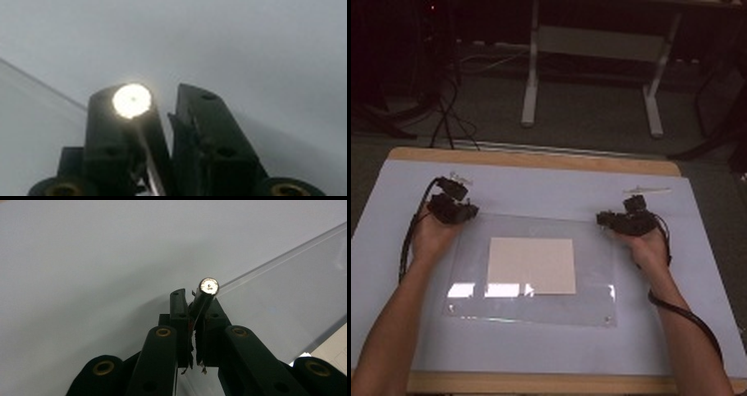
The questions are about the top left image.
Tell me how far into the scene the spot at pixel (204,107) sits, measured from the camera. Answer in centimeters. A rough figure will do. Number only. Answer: 10
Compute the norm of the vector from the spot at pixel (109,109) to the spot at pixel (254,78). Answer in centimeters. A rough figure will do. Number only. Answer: 6
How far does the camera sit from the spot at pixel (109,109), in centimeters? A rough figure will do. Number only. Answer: 10
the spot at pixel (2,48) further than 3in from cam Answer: Yes
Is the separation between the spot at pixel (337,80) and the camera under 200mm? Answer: Yes
